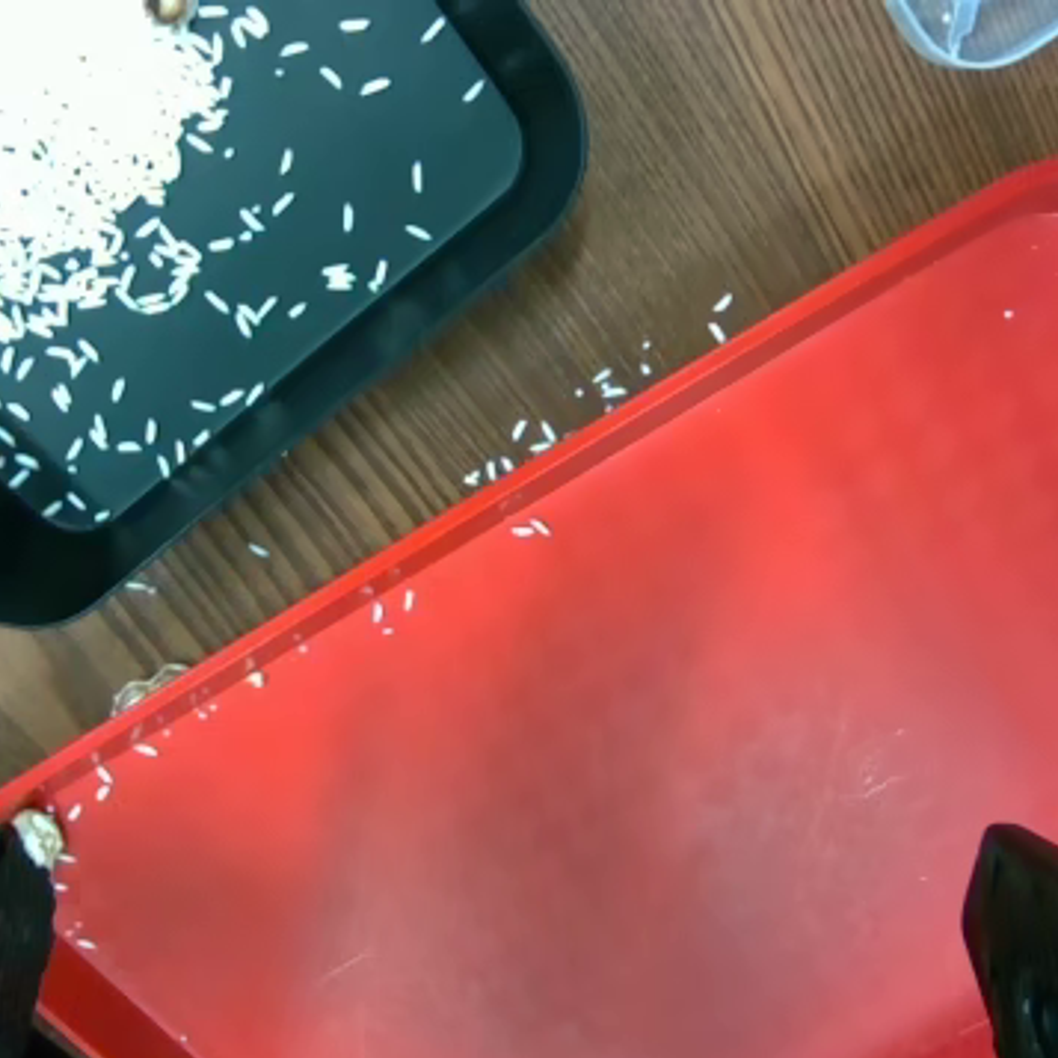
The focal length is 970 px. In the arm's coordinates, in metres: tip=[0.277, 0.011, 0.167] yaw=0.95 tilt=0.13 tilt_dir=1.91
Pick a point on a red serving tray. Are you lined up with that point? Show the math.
Red serving tray: pixel (917, 606)
Going straight down, the gripper lands at: (455, 435)
Offset right in the picture ≈ 0.139 m
Offset up in the picture ≈ -0.053 m
Picture right, in the arm's axes = (cos(yaw), sin(yaw)) = (cos(0.95), sin(0.95)) = (0.582, 0.813)
Picture up, in the arm's axes = (-sin(yaw), cos(yaw)) = (-0.813, 0.582)
Move = offset right × picture right + offset up × picture up = 0.139 × (0.582, 0.813) + (-0.053) × (-0.813, 0.582) = (0.124, 0.082) m
Goal = tip + move = (0.277, 0.011) + (0.124, 0.082) = (0.401, 0.093) m
Length of the move = √(0.124² + 0.082²) = 0.149 m
Lined up (within 0.02 m)? 0.149 ≥ 0.02, so no
